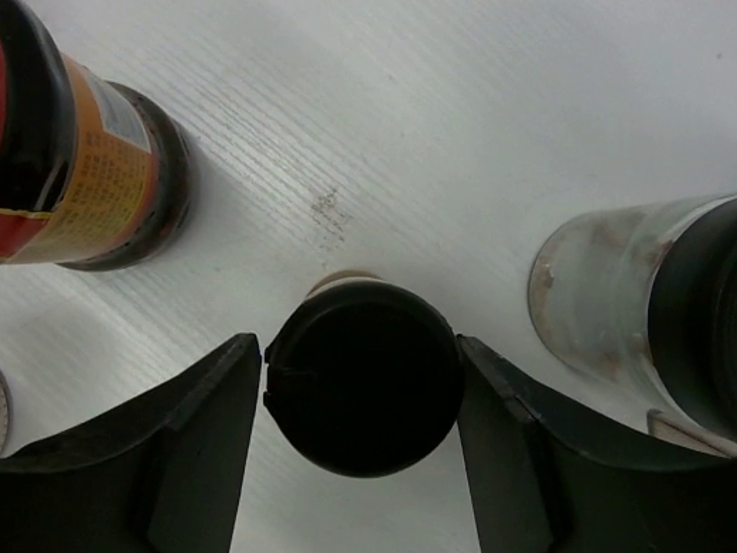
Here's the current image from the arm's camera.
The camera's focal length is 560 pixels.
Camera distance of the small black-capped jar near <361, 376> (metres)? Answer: 0.112
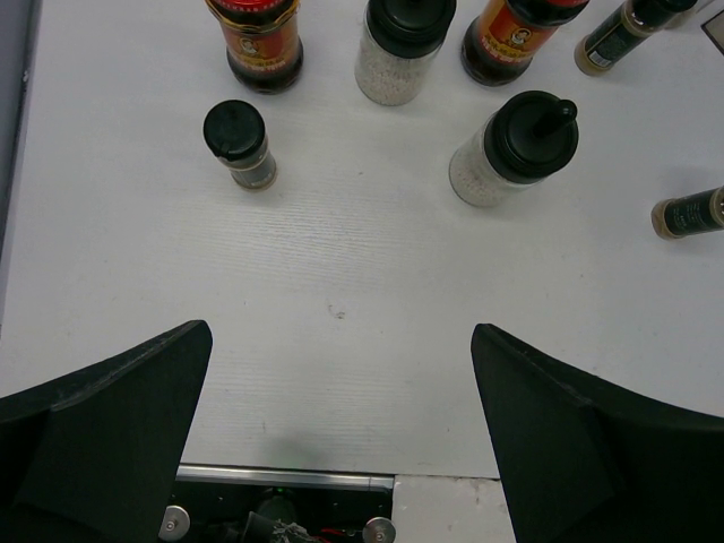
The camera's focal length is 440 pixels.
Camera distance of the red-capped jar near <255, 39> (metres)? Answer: 0.304
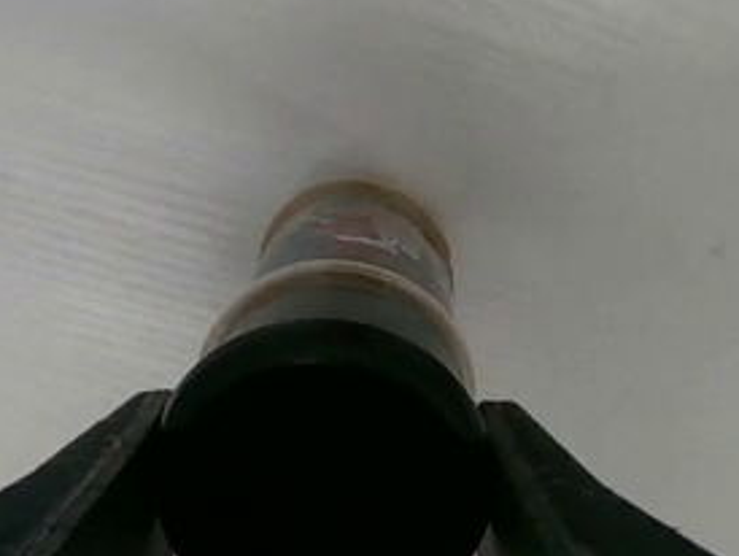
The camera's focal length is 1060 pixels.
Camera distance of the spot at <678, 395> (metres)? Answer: 0.243
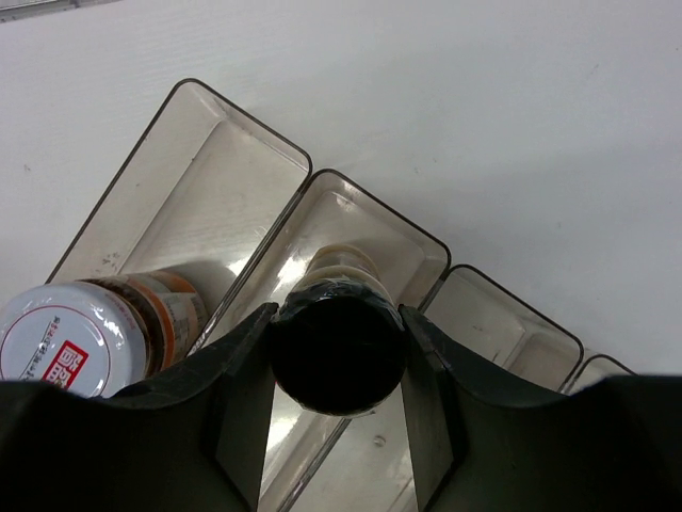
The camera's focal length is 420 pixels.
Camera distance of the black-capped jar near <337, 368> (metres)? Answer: 0.120
